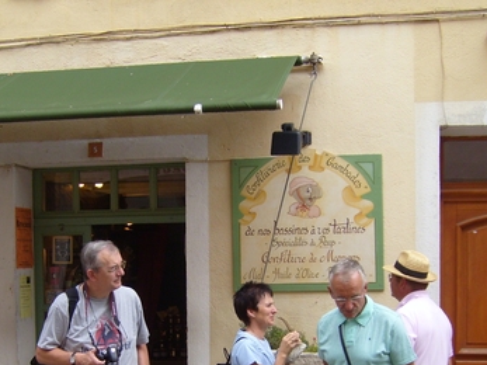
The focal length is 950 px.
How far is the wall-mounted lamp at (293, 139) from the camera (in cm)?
578.1
